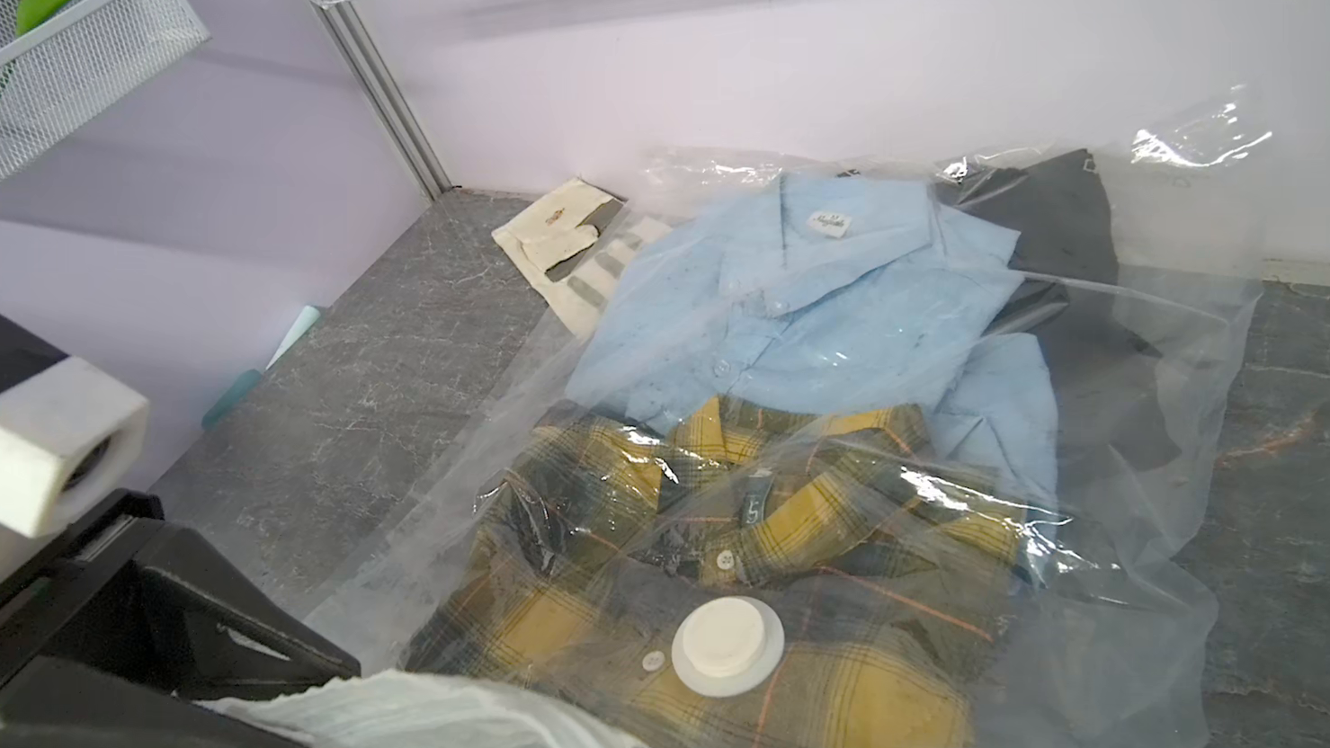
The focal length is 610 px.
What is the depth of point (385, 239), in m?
0.900
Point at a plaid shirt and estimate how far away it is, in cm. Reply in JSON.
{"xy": [807, 513], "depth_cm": 34.0}
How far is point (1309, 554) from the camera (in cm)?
28.5
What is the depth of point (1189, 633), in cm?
28.2
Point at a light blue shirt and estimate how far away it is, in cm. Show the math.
Pixel: (818, 299)
Endpoints: (622, 278), (1040, 352)
Size in the image = √((1040 - 622)² + (352 - 278)²) = 424 px
True size ≈ 31.2 cm
Distance = focal length × true size / size in the image = 610 × 31.2 / 424 = 44.9 cm
